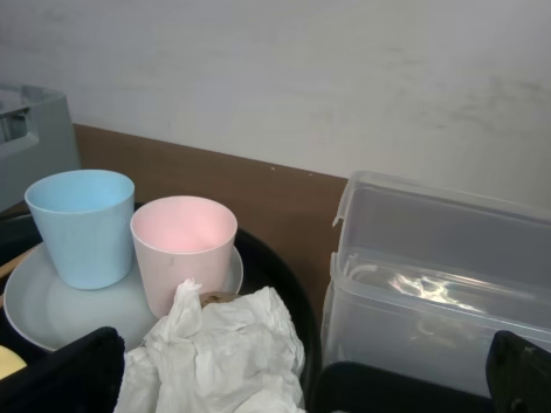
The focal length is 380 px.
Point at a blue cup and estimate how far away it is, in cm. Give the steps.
Location: (81, 200)
Endpoints: (79, 170), (79, 288)
Size in pixels = 288 − 170 = 118 px
Real size ≈ 10.4 cm
Distance from the camera = focal length × real size / size in pixels = 380 × 10.4 / 118 = 33.5 cm
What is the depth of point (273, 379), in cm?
22.3
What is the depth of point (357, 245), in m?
0.421
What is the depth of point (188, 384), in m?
0.212
